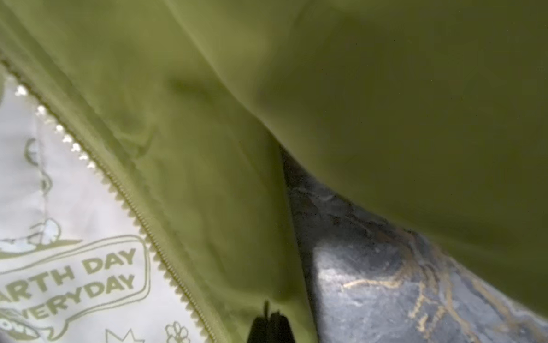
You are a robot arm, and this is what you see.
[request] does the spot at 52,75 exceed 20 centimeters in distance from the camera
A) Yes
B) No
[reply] B
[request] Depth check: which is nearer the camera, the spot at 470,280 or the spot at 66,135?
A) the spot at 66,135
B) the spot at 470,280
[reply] A
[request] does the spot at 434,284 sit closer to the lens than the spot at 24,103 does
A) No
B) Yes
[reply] A
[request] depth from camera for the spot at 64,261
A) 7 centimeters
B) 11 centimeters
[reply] B
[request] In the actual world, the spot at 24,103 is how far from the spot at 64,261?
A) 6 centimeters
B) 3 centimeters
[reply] A
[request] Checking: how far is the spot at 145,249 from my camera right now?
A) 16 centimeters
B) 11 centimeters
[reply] B
